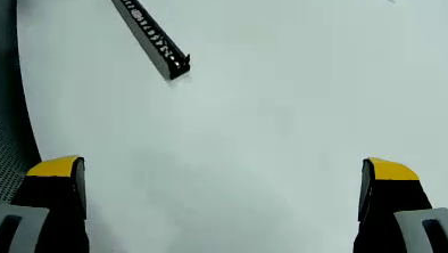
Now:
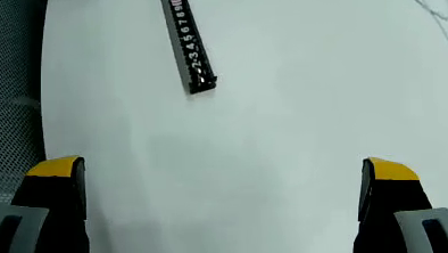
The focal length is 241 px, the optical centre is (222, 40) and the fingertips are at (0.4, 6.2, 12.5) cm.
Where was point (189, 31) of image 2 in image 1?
[155, 32]
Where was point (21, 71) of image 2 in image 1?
[2, 100]
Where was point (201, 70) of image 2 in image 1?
[174, 56]
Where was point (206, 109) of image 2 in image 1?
[186, 91]
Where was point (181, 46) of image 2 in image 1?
[151, 44]
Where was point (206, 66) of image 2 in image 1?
[177, 53]
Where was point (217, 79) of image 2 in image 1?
[190, 60]
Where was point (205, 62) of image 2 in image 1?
[175, 49]
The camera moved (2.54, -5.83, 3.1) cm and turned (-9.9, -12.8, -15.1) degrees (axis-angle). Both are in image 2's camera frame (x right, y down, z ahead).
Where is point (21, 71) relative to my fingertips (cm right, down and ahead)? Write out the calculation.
Match in image 1: (2, 100)
Lens distortion: too large to triangulate
Depth ≈ 20.0 cm
Right of the camera ≈ -22.7 cm
Down from the camera ≈ 3.4 cm
From the fingertips = (right, down, depth) - fingertips = (-22.7, 3.4, 20.0) - (0.4, 6.2, 12.5) = (-23.1, -2.8, 7.5) cm
Would closing now pinch that exact spot? no
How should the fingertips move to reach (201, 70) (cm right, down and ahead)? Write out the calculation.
Match in image 1: (174, 56)
Lens distortion: small
Corrected for the turn = (174, 56) rotated by (9.9, 12.8, 15.1) degrees = (231, 9)
Parallax in y = 9 - 70 = -61 px
Pixels from centre = 9 - 40 = -31 px
Depth = (focal length · move down - pixels from centre · move ahead) / parallax = (241 · (-5.83) - (-31) · 3.1) / (-61) = (-1405.03 - (-96.1)) / (-61) = -1308.93 / (-61) = 21.5 cm
Right of the camera = (x - centre x) · depth / focal length = (201 - 222) · 21.5 / 241 = -1.9 cm
Down from the camera = (y - centre y) · depth / focal length = (70 - 40) · 21.5 / 241 = 2.7 cm
From the fingertips = (right, down, depth) - fingertips = (-1.9, 2.7, 21.5) - (0.4, 6.2, 12.5) = (-2.3, -3.5, 9.0) cm
Would closing now pinch that exact spot? no
